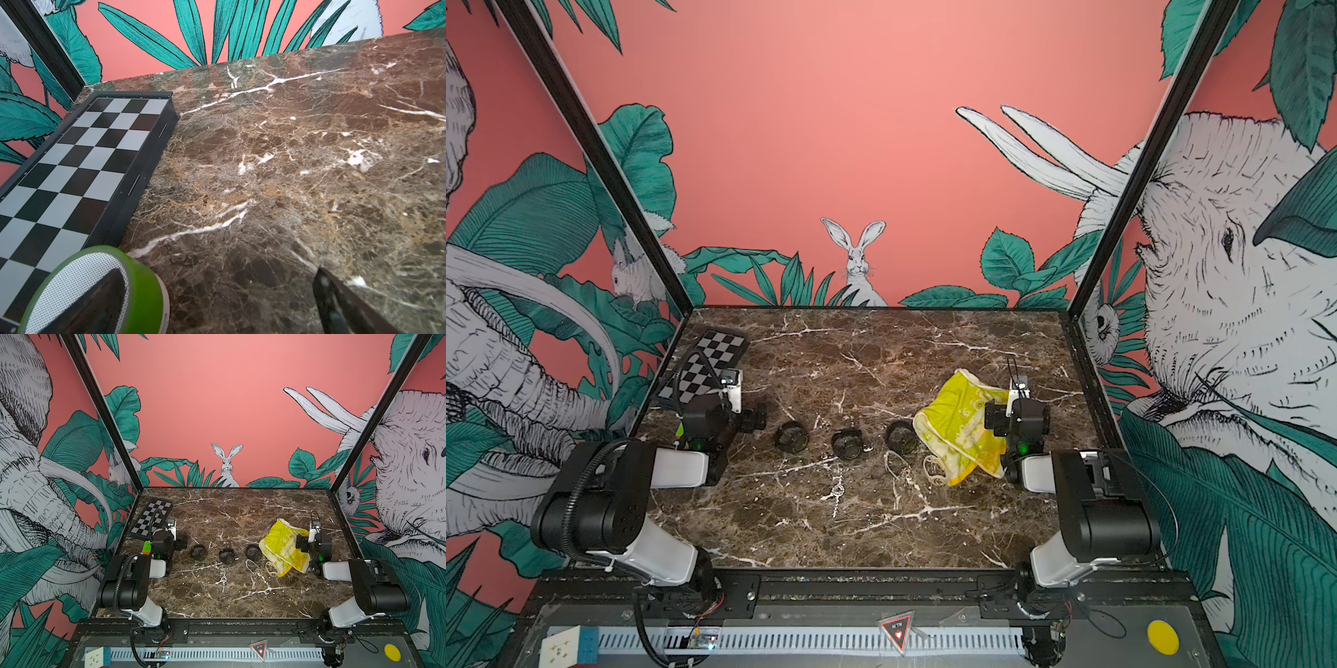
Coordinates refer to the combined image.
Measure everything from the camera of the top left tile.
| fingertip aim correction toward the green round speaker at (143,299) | 0.037 m to the left, then 0.012 m down |
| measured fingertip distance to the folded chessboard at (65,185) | 0.172 m |
